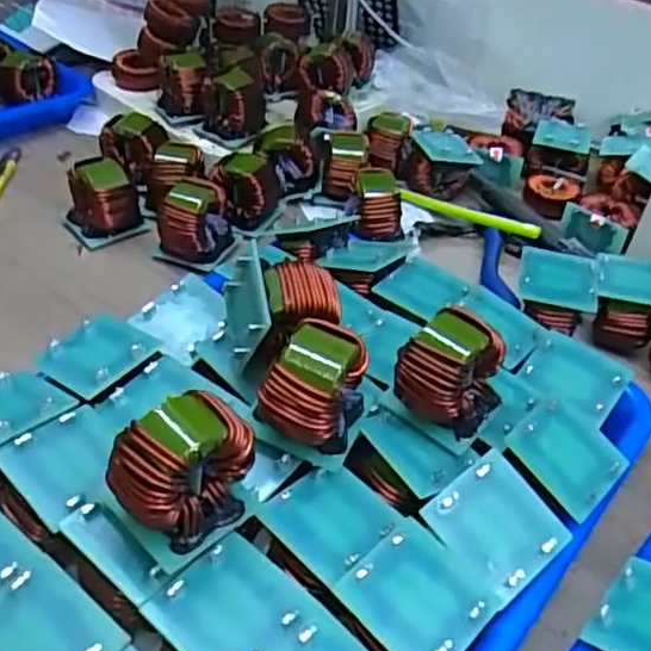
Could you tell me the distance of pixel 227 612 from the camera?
257mm

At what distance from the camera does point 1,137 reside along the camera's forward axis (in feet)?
1.969

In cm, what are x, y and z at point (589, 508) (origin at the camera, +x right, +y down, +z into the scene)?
(11.4, 7.9, 30.7)

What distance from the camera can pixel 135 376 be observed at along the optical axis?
33.8 centimetres

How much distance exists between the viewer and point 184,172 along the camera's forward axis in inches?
20.04

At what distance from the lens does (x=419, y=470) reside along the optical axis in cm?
30.9

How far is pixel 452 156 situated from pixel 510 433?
0.958 ft

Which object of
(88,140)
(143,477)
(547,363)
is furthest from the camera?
(88,140)

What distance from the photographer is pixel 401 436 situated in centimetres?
32.3

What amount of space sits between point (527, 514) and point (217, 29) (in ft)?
1.808

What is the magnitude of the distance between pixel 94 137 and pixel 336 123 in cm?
21.4

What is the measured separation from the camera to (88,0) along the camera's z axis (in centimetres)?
75.1

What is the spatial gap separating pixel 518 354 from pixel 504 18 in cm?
44.4

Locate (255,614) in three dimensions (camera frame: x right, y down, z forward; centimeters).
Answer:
(-2.4, 10.1, 25.6)

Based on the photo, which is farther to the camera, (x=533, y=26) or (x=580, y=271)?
(x=533, y=26)

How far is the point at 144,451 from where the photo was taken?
0.251 metres

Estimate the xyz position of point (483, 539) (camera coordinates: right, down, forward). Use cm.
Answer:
(6.3, 8.5, 28.7)

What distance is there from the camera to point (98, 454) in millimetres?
305

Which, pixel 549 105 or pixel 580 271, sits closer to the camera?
pixel 580 271

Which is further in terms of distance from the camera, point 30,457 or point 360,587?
point 30,457

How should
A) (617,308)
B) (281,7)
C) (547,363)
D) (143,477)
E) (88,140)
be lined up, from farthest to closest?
(281,7) > (88,140) > (617,308) > (547,363) > (143,477)

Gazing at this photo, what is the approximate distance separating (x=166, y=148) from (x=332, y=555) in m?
0.346

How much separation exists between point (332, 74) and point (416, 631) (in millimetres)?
483
